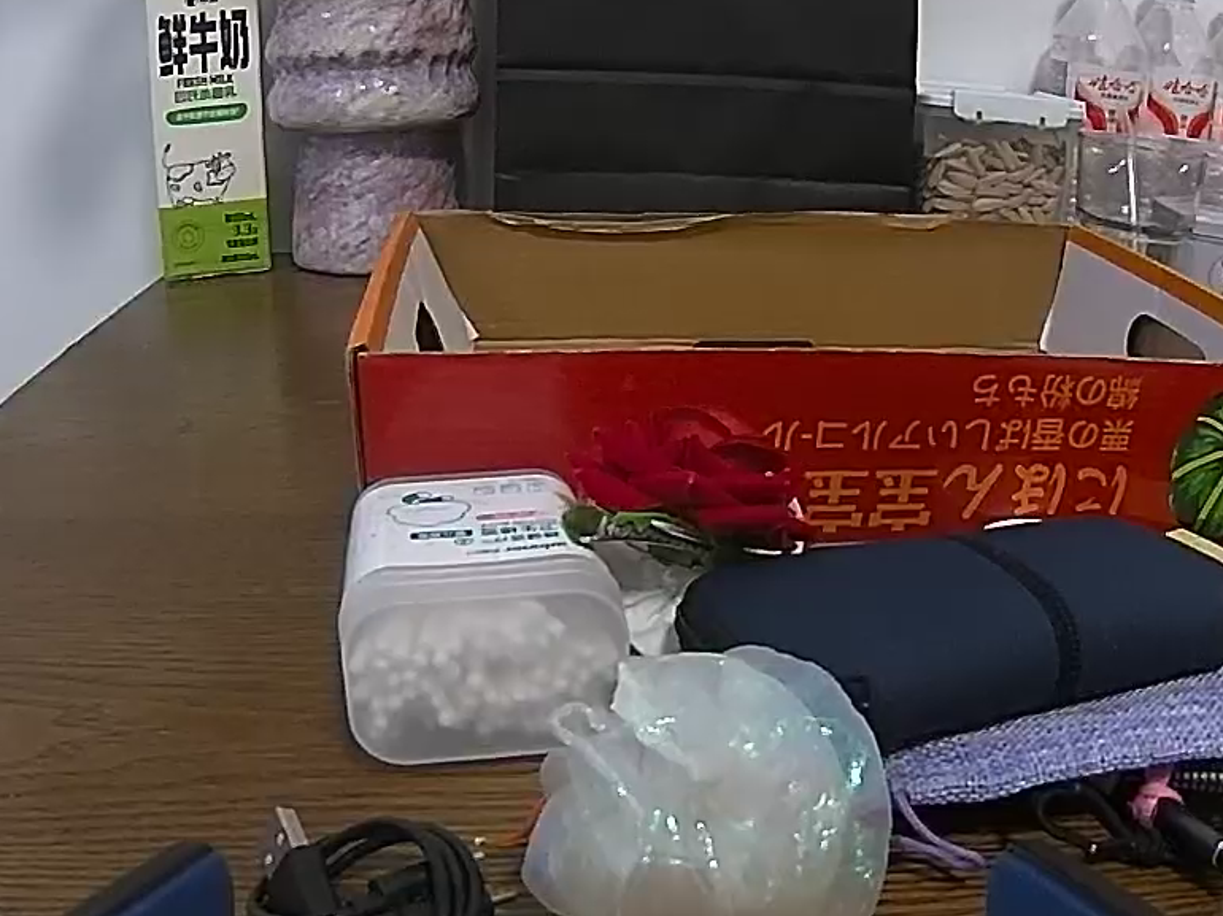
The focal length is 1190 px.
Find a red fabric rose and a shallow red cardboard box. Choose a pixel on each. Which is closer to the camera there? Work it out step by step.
Red fabric rose: at (698, 467), depth ≈ 27.9 cm
Shallow red cardboard box: at (944, 373), depth ≈ 33.5 cm
Depths: 27.9 < 33.5
Closer: red fabric rose
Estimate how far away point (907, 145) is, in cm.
67.2
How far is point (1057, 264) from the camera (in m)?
0.553
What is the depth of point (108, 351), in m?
0.578
